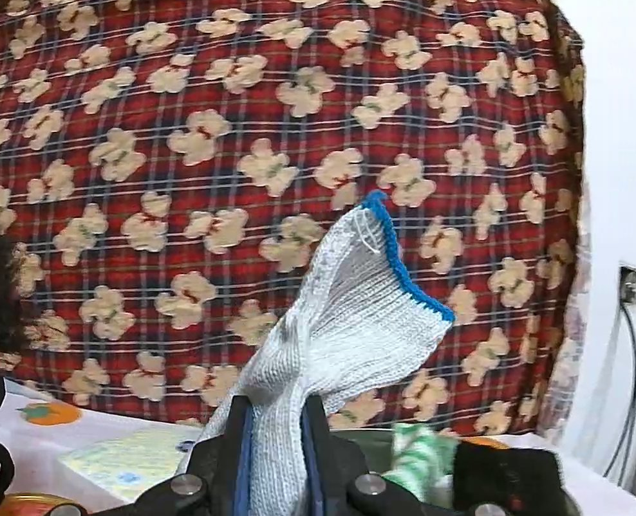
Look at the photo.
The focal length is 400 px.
Prompt: Distance of the white glove at (333,325) from the lens?
A: 27.8 centimetres
B: 41.2 centimetres
C: 12.7 centimetres
D: 18.8 centimetres
Response: C: 12.7 centimetres

Prompt: Distance of the spot at (111,13) from the lens?
A: 48.1 centimetres
B: 68.4 centimetres
Response: A: 48.1 centimetres

Prompt: how far away is the spot at (542,472) from the camera in this shot
A: 91.5 centimetres
B: 11.0 centimetres
C: 45.2 centimetres
D: 22.3 centimetres
Response: D: 22.3 centimetres

Prompt: Find the real distance, not the image one, between the spot at (423,309) and the spot at (523,253).
A: 48.9 centimetres
B: 100.2 centimetres
C: 23.8 centimetres
D: 205.6 centimetres
Response: A: 48.9 centimetres

Prompt: Which one is more distant from the lens: the spot at (47,424) or the spot at (523,253)?
A: the spot at (523,253)
B: the spot at (47,424)
Response: A: the spot at (523,253)

Prompt: Which is further into the scene, the spot at (436,481) or the spot at (423,309)?
A: the spot at (423,309)
B: the spot at (436,481)
Response: B: the spot at (436,481)

